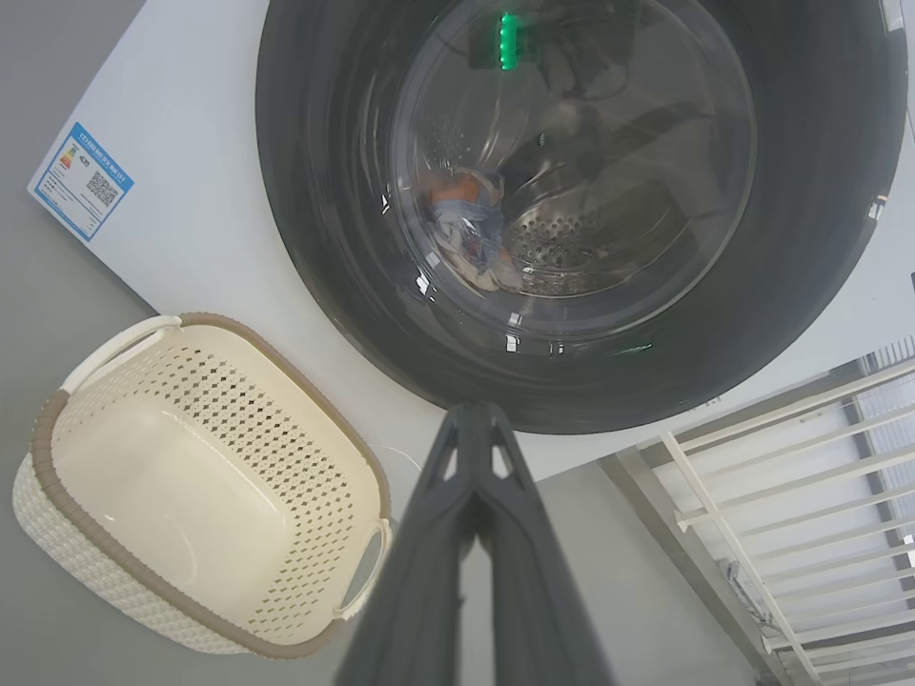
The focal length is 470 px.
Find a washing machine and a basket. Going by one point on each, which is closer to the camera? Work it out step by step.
Washing machine: at (579, 211), depth ≈ 42.6 cm
Basket: at (202, 498), depth ≈ 48.4 cm
Comparison: 42.6 < 48.4
Closer to the camera: washing machine
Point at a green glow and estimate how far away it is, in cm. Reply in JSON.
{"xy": [507, 63], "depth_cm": 35.7}
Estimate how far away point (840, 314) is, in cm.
41.0
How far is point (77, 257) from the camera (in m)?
0.470
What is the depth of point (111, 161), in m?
0.404
